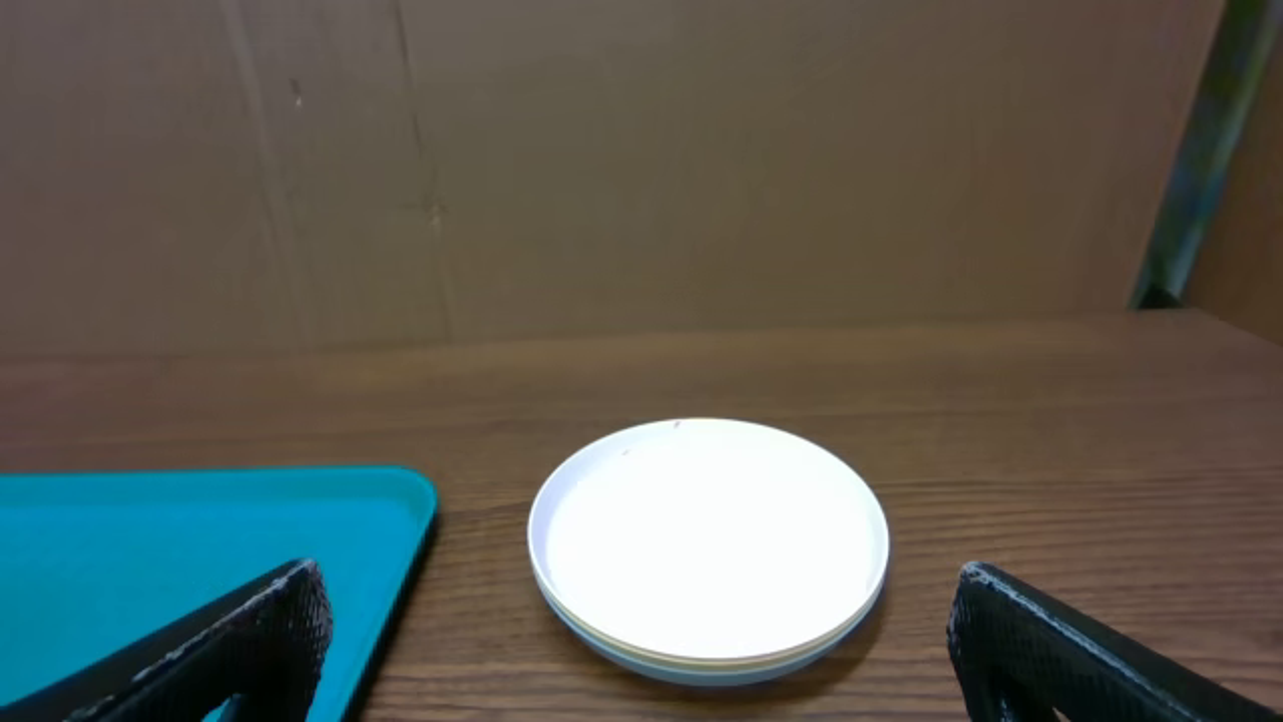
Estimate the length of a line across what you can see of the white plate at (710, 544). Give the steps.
Real span: about 18.0 cm
Opposite edges: (530, 540), (887, 540)
Apparent span = 887 - 530 = 357 px
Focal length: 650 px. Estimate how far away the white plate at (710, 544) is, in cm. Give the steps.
Depth = focal length * real span / apparent span = 650 * 18.0 / 357 = 32.8 cm
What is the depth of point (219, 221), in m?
0.595
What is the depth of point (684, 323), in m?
0.634
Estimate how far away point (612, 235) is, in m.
0.600
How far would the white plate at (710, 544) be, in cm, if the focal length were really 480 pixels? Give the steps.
Depth = focal length * real span / apparent span = 480 * 18.0 / 357 = 24.2 cm
